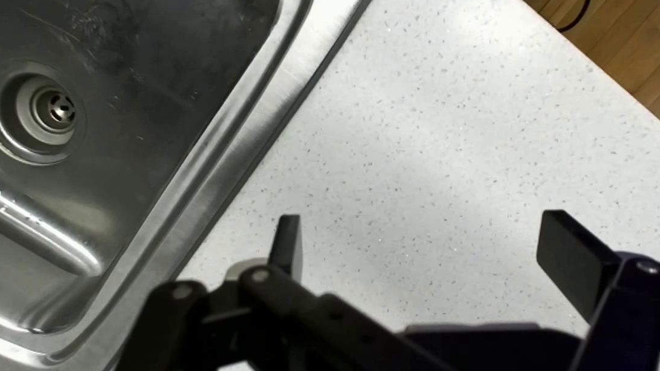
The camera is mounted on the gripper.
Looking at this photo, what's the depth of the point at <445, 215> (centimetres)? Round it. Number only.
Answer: 38
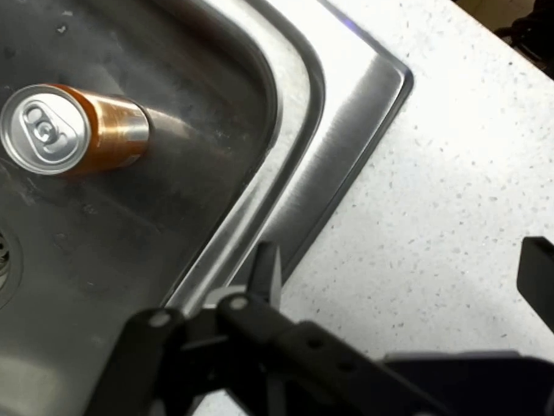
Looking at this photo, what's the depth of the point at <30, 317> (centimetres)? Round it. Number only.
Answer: 42
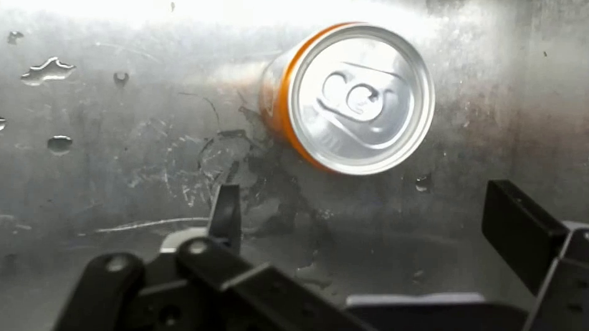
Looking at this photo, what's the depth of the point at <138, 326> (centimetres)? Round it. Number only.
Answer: 11
